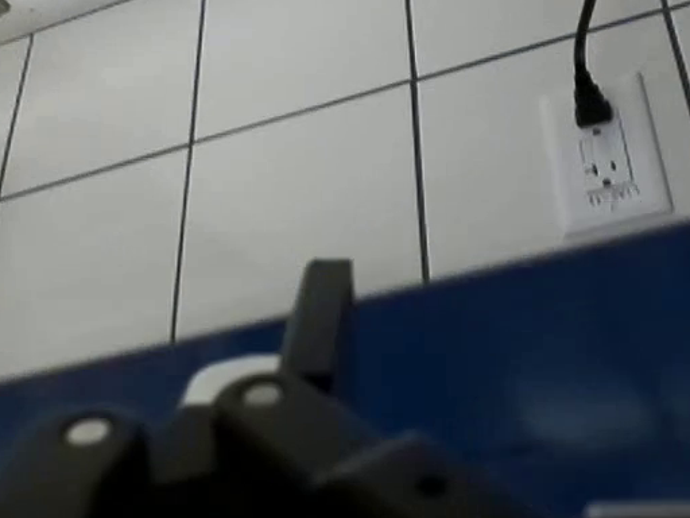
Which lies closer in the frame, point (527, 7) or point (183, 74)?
point (527, 7)

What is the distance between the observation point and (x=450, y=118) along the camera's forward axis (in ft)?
2.431

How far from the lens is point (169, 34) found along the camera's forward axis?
929 mm

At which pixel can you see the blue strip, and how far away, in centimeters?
(613, 354), 24.6 centimeters

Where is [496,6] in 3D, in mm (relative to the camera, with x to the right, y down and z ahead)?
(122, -204, 774)

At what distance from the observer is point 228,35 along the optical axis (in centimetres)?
89.2

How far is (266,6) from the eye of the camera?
89.1 centimetres

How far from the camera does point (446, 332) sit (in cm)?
26.8

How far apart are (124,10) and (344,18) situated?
25.6 centimetres

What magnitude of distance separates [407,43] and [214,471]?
0.713 meters

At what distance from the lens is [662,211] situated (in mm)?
630

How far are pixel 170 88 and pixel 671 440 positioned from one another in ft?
2.389

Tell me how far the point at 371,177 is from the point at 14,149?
15.11 inches

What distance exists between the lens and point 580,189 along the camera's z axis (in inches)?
26.11

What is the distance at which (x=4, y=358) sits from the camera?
81.7 centimetres

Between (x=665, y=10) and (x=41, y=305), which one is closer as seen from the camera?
(x=665, y=10)

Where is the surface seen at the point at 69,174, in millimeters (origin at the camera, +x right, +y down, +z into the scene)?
(-242, -76, 892)
